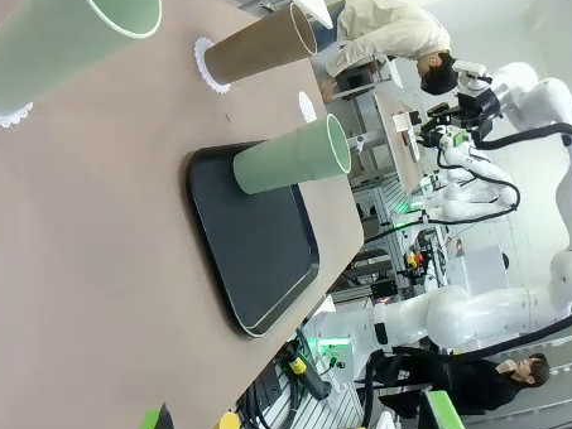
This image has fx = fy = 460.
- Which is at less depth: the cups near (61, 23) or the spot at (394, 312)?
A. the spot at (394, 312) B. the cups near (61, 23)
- B. the cups near (61, 23)
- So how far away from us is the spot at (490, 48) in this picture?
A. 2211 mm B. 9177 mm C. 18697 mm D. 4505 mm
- D. 4505 mm
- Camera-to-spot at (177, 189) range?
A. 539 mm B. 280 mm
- A. 539 mm
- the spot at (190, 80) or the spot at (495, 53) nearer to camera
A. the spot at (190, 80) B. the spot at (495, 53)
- A. the spot at (190, 80)
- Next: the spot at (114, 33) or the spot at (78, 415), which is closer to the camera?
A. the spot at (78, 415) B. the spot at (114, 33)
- B. the spot at (114, 33)
